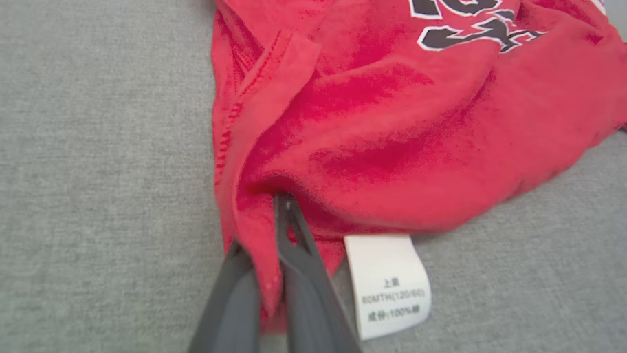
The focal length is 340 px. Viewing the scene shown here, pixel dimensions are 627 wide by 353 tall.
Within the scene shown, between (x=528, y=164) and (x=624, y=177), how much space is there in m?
0.07

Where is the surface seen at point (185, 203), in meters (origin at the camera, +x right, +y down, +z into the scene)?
(-0.047, 0.010, 0.119)

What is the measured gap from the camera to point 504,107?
17.5 cm

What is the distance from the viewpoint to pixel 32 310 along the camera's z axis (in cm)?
9.0

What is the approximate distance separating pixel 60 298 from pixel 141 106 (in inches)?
3.34

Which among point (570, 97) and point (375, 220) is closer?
point (375, 220)

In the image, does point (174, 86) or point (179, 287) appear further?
point (174, 86)

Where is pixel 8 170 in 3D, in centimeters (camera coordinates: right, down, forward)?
(-11.2, -0.2, 11.2)

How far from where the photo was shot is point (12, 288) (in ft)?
0.30

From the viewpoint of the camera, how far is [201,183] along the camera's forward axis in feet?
0.41

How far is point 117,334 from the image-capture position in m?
0.09

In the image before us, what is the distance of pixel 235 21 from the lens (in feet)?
0.61

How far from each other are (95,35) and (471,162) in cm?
20.0

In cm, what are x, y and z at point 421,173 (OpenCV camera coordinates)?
(4.3, -0.1, 14.0)

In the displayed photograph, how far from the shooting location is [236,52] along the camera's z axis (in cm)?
17.4

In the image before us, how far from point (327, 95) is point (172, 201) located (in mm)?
74

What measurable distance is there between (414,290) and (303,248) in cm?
5.1

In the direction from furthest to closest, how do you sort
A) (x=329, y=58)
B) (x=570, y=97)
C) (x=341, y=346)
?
(x=570, y=97), (x=329, y=58), (x=341, y=346)

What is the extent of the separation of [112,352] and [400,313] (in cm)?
8.9

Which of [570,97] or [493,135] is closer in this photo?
[493,135]

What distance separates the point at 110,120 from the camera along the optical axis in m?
0.14

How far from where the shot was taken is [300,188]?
11.1 cm

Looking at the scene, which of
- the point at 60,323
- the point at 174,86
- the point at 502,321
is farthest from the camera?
the point at 174,86
